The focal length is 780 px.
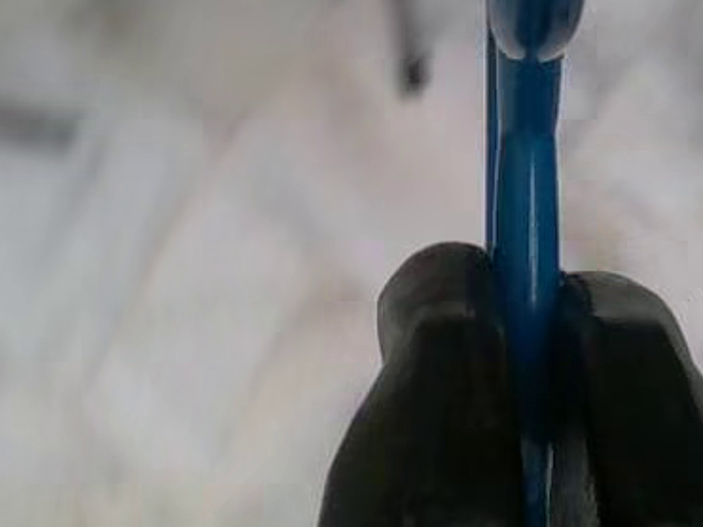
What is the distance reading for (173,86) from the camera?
32.68 inches

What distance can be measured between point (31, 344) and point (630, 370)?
0.838 meters

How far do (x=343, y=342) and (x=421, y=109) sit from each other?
0.776ft

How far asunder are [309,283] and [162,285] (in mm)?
152

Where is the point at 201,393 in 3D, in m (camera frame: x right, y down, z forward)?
(-0.138, 0.122, 0.766)

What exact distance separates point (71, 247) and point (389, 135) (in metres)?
0.347

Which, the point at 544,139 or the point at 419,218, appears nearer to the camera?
the point at 544,139

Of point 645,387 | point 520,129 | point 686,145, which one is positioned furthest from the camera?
point 686,145

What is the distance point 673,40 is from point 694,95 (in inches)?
2.32

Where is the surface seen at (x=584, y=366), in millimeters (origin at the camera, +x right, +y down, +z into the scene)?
(22, 10, 71)

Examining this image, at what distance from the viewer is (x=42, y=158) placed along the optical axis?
85.5 centimetres

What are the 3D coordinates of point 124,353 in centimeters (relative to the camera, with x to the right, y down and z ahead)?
(-21.8, 8.6, 79.6)

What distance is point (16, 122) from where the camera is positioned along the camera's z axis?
2.843ft

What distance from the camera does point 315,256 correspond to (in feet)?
2.478

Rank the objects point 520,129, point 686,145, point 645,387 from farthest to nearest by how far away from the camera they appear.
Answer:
point 686,145 → point 520,129 → point 645,387

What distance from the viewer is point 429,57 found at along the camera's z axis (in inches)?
29.85

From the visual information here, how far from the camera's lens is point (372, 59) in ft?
2.552

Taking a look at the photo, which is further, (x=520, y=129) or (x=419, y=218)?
(x=419, y=218)

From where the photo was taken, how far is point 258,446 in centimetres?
74.5

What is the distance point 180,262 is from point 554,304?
28.76 inches

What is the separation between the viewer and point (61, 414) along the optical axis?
80.7 centimetres

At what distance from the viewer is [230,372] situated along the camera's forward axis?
76.1 cm

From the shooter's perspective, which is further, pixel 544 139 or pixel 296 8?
pixel 296 8
